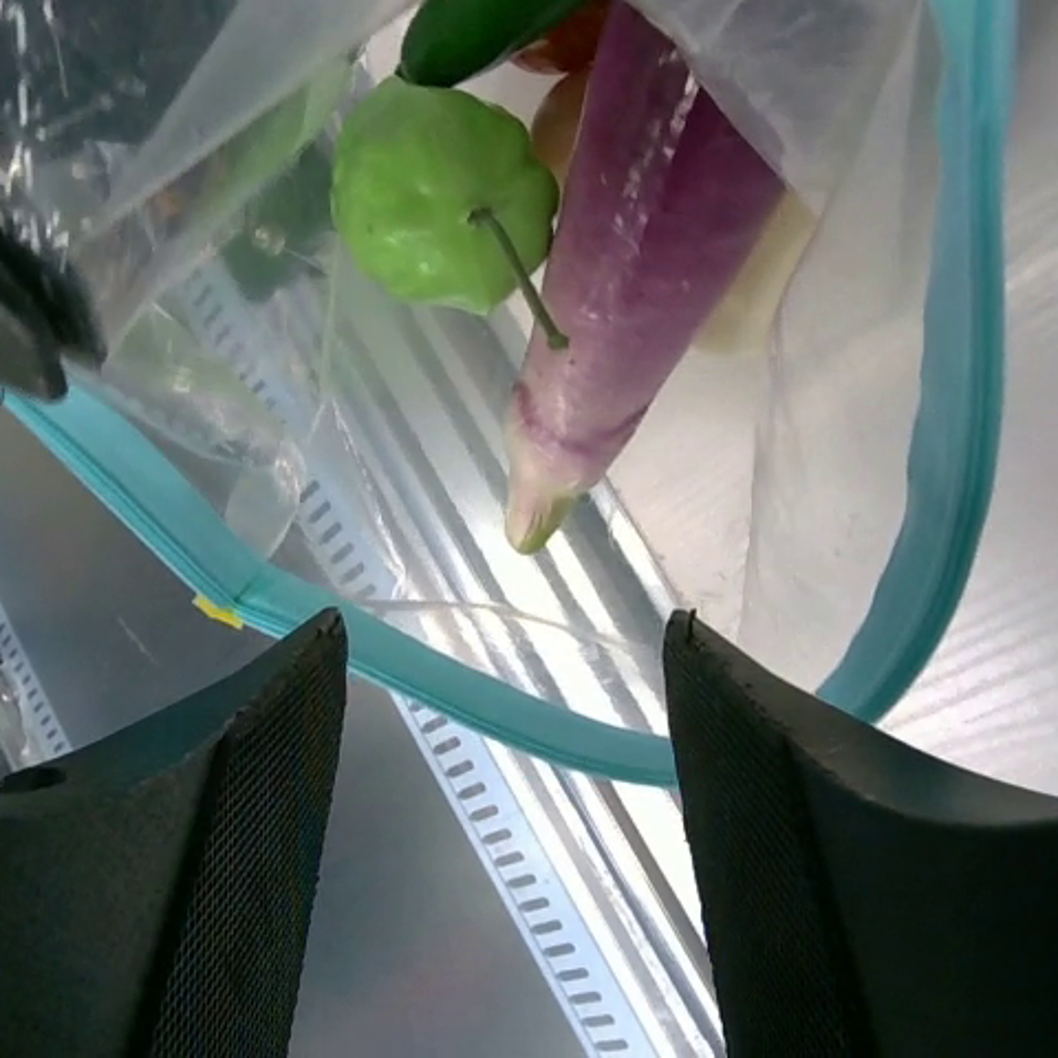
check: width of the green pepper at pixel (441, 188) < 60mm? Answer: Yes
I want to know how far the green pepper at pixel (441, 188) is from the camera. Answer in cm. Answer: 18.2cm
